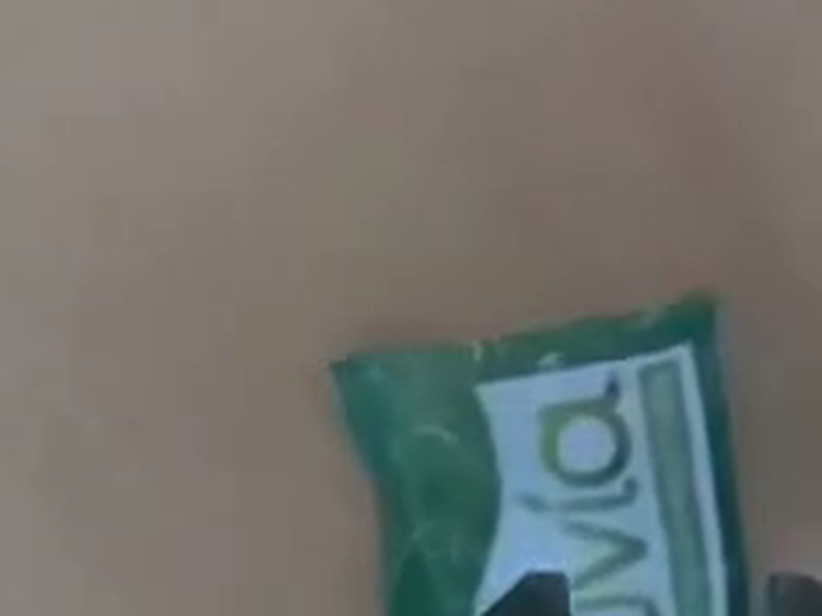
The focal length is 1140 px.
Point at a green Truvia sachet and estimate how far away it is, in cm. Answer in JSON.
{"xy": [543, 442], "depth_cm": 11.0}
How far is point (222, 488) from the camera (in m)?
0.122
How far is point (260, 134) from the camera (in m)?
0.112
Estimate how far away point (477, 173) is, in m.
0.111
